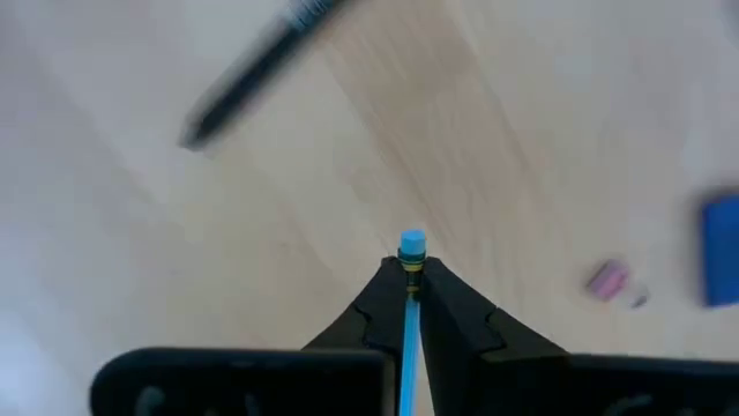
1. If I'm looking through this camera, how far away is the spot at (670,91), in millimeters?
about 142 millimeters
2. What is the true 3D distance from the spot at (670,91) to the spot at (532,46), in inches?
about 2.2 inches
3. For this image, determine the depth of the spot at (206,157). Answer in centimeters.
about 15.8 centimeters
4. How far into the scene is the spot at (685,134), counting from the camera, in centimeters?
about 14.6 centimeters
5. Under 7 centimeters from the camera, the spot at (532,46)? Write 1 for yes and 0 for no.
0
